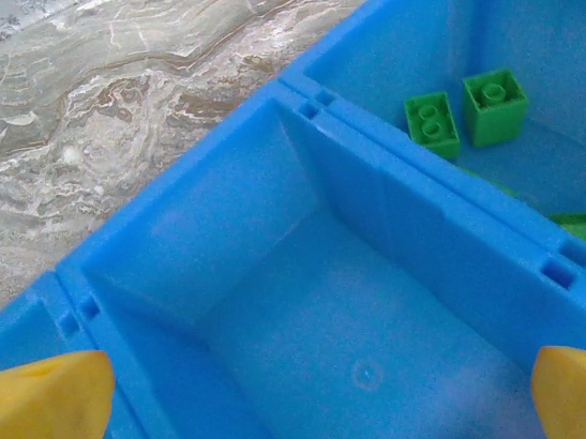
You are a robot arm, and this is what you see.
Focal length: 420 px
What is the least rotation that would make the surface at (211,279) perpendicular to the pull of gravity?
roughly 74°
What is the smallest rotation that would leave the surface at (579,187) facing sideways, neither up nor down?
roughly 82°
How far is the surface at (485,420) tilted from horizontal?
roughly 5°
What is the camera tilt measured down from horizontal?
roughly 68°
